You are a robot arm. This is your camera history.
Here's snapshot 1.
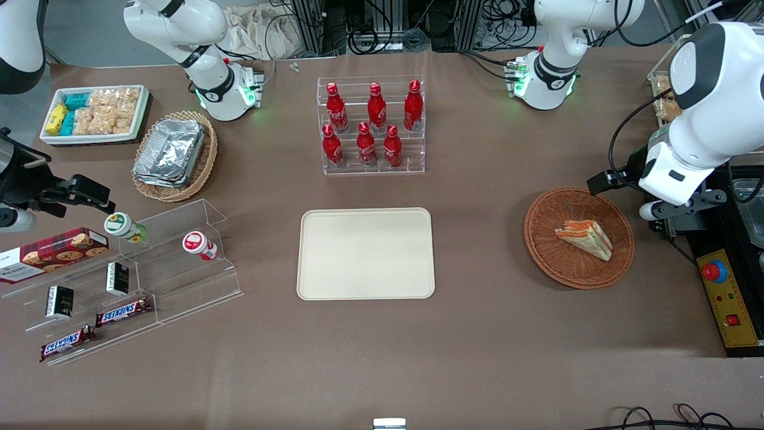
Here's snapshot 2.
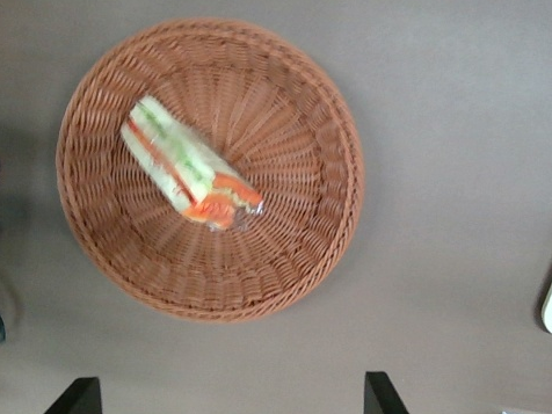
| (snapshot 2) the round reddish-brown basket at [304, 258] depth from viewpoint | 47.5 centimetres |
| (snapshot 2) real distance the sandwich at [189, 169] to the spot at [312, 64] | 14.5 centimetres |
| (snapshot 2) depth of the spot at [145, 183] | 47.8 centimetres |
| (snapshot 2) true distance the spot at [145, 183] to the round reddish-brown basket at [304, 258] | 18.4 centimetres |
